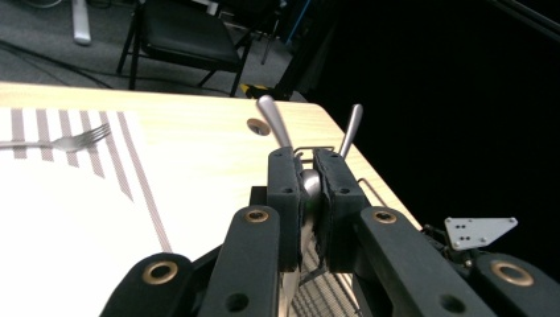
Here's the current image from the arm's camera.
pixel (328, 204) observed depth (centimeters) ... 8.3
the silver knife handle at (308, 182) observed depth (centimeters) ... 9.5
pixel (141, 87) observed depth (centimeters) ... 140.2
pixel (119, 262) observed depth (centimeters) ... 25.9
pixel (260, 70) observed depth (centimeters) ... 212.0
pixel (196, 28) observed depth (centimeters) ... 118.5
